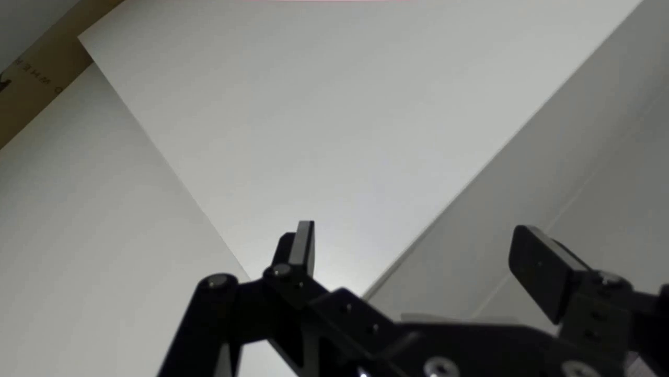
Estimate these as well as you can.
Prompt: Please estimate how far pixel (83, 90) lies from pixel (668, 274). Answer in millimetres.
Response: 895 millimetres

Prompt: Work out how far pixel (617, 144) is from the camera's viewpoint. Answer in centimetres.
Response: 46.7 centimetres

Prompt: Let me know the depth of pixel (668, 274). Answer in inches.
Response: 15.3 inches

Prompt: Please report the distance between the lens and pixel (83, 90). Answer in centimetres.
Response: 64.8 centimetres

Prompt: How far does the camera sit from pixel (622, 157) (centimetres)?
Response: 46.3 centimetres

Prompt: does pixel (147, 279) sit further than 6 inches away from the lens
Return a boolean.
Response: True

